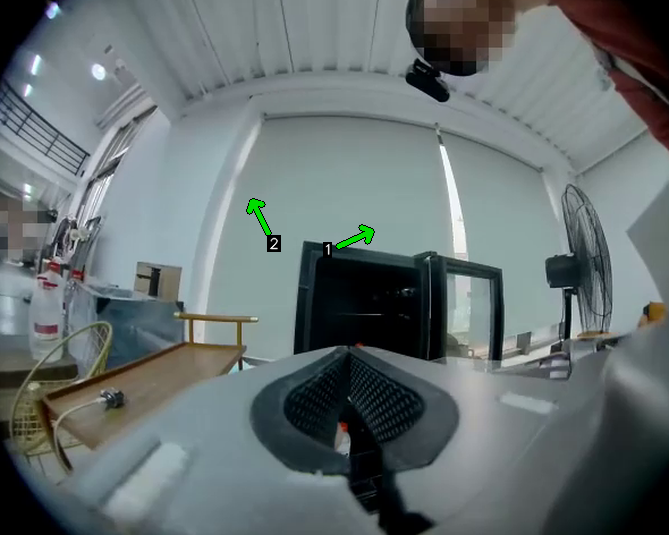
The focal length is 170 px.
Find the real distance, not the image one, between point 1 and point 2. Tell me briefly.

approx 0.895 metres

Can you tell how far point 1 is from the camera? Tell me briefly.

Point 1 sits about 1.097 metres away.

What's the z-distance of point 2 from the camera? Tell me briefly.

The depth is 1.161 metres.

